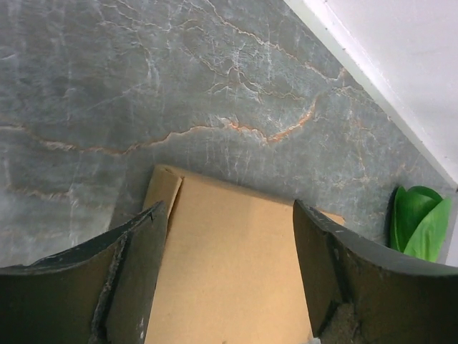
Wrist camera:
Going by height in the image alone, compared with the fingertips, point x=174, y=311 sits lower.
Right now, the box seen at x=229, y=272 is 61 millimetres from the gripper tips.
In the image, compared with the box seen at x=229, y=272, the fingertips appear higher.
